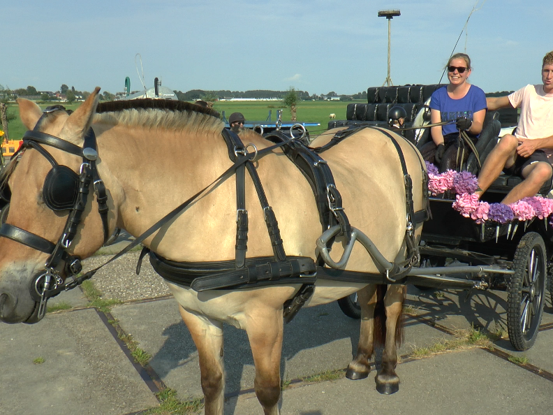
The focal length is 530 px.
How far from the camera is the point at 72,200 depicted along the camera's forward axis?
1.95 m

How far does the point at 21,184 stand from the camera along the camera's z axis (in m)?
1.98

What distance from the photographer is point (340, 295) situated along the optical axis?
3005 millimetres

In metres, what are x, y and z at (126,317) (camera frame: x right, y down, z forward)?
(-1.33, 0.97, 4.76)

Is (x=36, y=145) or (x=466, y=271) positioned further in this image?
(x=466, y=271)

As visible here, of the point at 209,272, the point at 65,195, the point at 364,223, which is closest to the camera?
the point at 65,195

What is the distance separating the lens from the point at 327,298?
2916mm

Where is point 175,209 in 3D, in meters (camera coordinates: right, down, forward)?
(-0.42, 0.01, 2.24)

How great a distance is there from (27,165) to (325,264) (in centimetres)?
140

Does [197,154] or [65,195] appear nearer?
[65,195]

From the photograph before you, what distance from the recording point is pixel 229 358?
154 inches

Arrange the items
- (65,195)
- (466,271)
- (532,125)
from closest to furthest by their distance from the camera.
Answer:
(65,195)
(466,271)
(532,125)

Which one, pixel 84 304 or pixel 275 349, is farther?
pixel 84 304

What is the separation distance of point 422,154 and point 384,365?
2.02 metres

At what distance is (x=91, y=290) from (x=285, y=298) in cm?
363

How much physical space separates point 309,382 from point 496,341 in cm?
168

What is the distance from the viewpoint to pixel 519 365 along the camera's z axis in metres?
3.77

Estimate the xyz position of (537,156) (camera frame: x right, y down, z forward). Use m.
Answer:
(2.19, -0.43, 4.31)

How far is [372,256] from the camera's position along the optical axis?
117 inches

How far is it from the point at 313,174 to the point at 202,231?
637 millimetres

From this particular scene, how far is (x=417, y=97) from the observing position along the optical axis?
14.5m

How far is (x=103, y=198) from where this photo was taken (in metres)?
2.00

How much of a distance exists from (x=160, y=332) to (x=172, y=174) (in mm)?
2496
